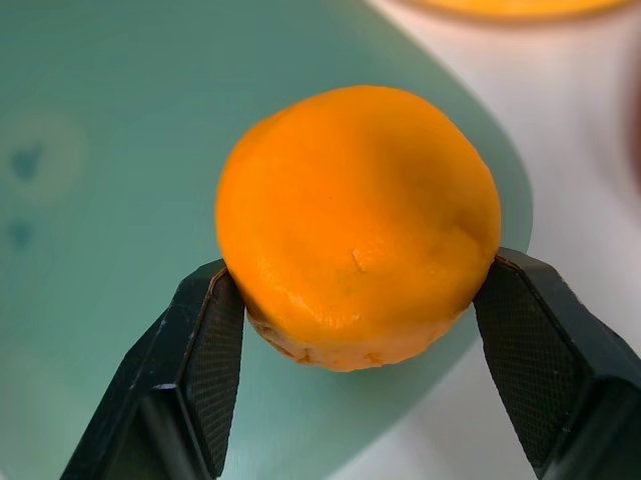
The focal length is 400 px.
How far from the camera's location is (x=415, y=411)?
4.93 inches

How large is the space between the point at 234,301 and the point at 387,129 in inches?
1.89

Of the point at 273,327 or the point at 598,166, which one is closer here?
the point at 273,327

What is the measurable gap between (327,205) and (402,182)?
0.01 m

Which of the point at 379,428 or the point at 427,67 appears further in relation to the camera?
the point at 427,67

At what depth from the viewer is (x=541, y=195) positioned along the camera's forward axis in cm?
15.3

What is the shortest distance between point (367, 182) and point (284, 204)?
0.054ft

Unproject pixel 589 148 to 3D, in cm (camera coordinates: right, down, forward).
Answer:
(11.1, -3.7, 15.9)

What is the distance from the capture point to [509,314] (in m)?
0.08

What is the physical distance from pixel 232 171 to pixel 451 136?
47 millimetres

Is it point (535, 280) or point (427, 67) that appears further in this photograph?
point (427, 67)

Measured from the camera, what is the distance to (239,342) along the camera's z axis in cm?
8.7

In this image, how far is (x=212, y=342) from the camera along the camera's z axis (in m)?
0.07

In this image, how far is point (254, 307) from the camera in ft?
0.26

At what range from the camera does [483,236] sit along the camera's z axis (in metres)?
0.08

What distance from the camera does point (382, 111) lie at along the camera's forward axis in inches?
3.22

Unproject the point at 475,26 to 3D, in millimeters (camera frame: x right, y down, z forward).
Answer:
(72, -96, 176)

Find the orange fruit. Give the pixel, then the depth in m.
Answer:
(360, 225), 0.074 m
